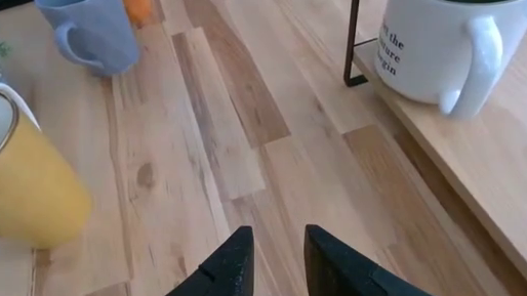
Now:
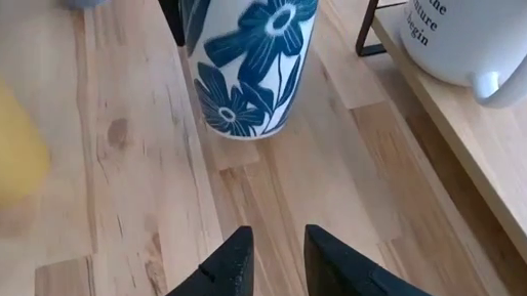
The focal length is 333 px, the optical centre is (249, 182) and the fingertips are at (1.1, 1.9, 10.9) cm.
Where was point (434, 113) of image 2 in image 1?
[413, 130]
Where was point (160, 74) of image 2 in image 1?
[177, 123]
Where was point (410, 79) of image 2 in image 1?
[390, 103]
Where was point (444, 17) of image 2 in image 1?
[403, 51]
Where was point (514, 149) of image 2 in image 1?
[485, 153]
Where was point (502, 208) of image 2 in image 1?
[480, 209]
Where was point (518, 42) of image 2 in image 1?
[467, 64]
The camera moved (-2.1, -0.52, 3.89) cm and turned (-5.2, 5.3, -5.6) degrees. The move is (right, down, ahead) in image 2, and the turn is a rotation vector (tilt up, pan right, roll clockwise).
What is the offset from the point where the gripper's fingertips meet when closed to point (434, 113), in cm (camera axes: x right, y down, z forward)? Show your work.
Same point in image 1: (413, 130)
Lens distortion: small
Corrected for the turn = (413, 130) rotated by (5.2, -5.3, 5.6) degrees = (384, 116)
Disparity in x = 384 - 434 = -50 px
Pixels from centre = 384 - 249 = 135 px
Depth = (focal length · move right - pixels from centre · move ahead) / disparity = (333 · (-2.1) - 135 · 3.89) / (-50) = (-699.3 - 525.15) / (-50) = -1224.45 / (-50) = 24.5 cm
Right of the camera ≈ 13.8 cm
Down from the camera ≈ -5.2 cm
From the fingertips = (right, down, depth) - fingertips = (13.8, -5.2, 24.5) - (1.1, 1.9, 10.9) = (12.7, -7.1, 13.6) cm
Would the fingertips close on that exact spot? no
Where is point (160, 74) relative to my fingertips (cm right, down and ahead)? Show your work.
Same point in image 1: (177, 123)
Lens distortion: small
Corrected for the turn = (177, 123) rotated by (5.2, -5.3, 5.6) degrees = (150, 81)
Disparity in x = 150 - 160 = -10 px
Pixels from centre = 150 - 249 = -99 px
Depth = (focal length · move right - pixels from centre · move ahead) / disparity = (333 · (-2.1) - (-99) · 3.89) / (-10) = (-699.3 - (-385.11)) / (-10) = -314.19 / (-10) = 31.4 cm
Right of the camera = (x - centre x) · depth / focal length = (160 - 249) · 31.4 / 333 = -8.4 cm
Down from the camera = (y - centre y) · depth / focal length = (74 - 182) · 31.4 / 333 = -10.2 cm
From the fingertips = (right, down, depth) - fingertips = (-8.4, -10.2, 31.4) - (1.1, 1.9, 10.9) = (-9.5, -12.1, 20.5) cm
Would the fingertips close on that exact spot? no
